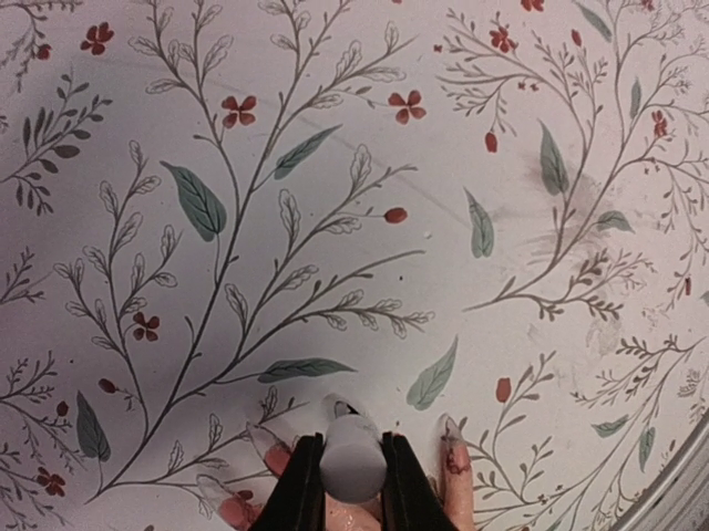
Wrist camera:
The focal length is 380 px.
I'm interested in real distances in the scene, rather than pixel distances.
1. how far is it point 553,508 to point 509,141
About 7.2 inches apart.
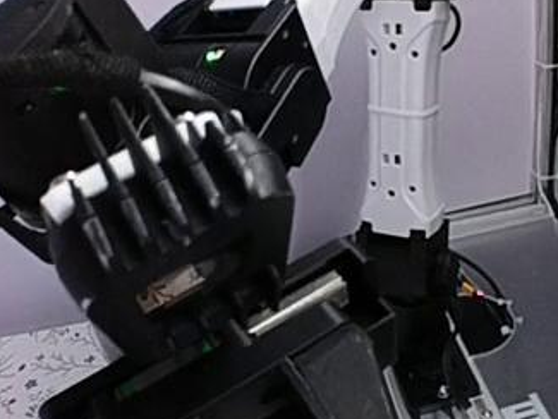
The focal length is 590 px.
2. how far is it point 158,340 to point 500,90
About 26.5 inches apart.
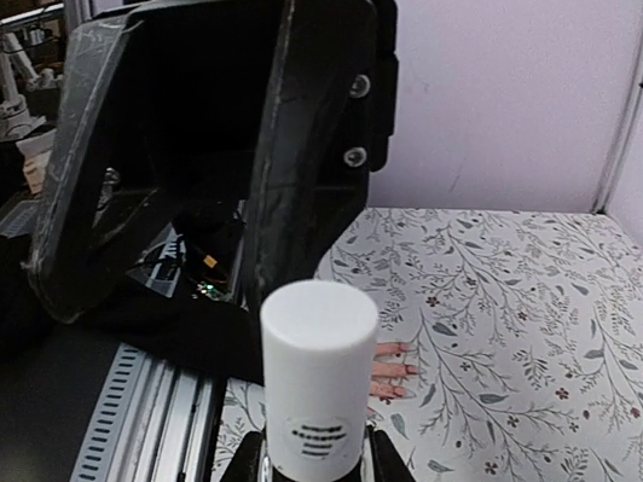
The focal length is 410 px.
3. how far is it point 52,280 to point 157,172
About 2.3 inches apart.
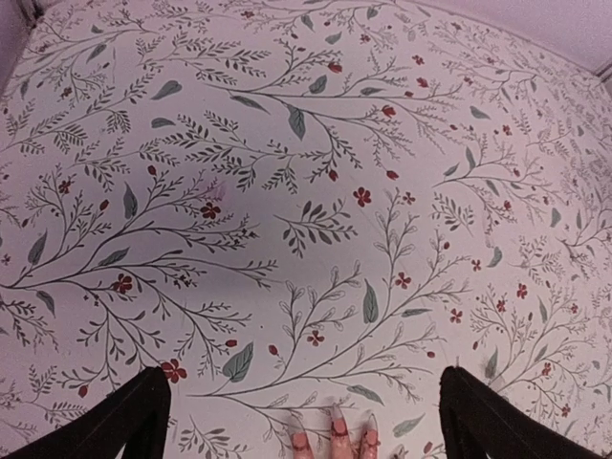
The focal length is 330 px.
4. how far is it point 88,54 to point 360,171
About 12.8 inches apart.
